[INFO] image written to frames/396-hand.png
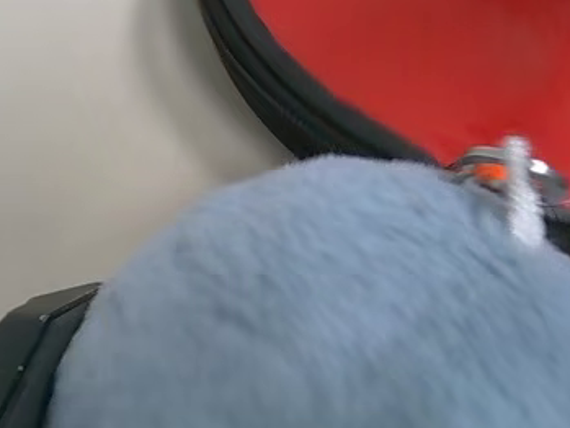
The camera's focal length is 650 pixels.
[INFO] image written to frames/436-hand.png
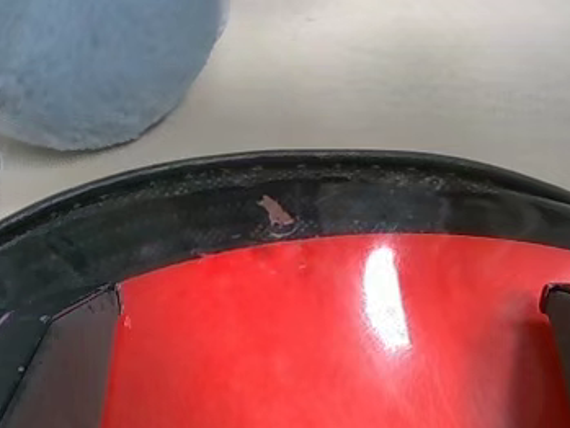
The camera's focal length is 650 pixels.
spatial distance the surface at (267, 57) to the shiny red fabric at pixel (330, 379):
12.7cm.
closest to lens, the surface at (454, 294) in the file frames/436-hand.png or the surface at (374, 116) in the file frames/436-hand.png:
The surface at (454, 294) in the file frames/436-hand.png.
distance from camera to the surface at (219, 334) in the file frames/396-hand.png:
6.6cm.
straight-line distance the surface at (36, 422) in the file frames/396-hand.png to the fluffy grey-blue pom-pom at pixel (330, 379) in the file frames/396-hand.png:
3.1cm.
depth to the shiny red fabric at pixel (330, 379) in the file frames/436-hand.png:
10.4cm.
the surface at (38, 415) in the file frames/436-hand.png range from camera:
6.8cm.
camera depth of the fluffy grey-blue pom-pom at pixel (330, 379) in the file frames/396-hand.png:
6.4cm.
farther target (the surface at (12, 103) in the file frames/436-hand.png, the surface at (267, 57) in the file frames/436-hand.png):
The surface at (267, 57) in the file frames/436-hand.png.
